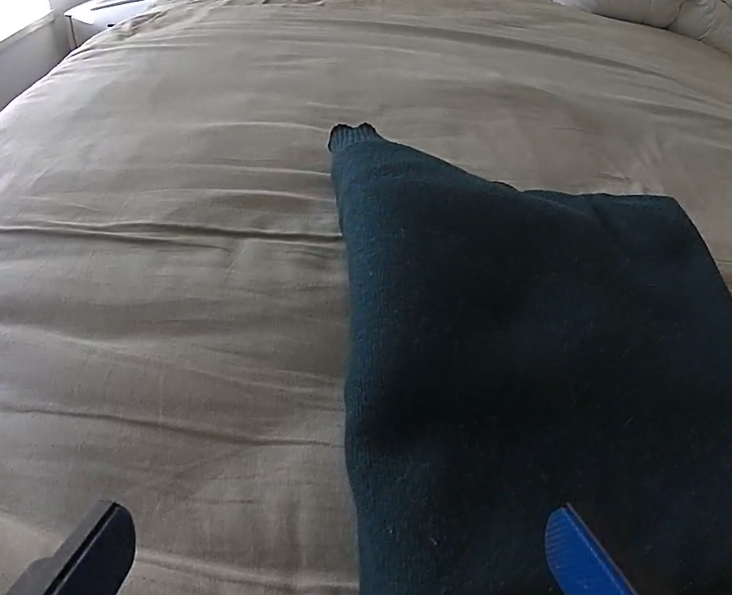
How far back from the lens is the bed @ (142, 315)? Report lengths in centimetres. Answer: It's 25.6 cm away.
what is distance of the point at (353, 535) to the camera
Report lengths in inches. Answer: About 7.0 in.
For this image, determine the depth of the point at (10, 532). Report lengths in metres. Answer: About 0.160 m.
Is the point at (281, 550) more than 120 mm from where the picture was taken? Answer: yes
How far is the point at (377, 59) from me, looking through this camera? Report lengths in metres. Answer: 0.570 m from the camera.
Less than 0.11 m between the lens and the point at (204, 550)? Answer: no
